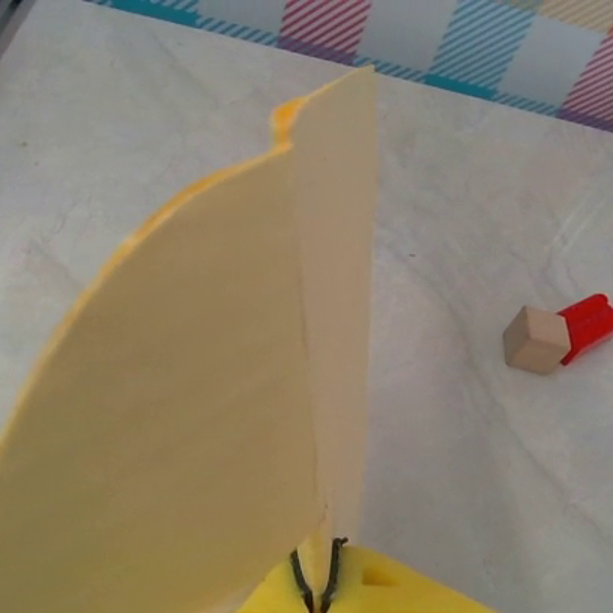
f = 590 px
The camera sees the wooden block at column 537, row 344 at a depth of 38 centimetres.
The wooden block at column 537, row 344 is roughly 4 centimetres across.
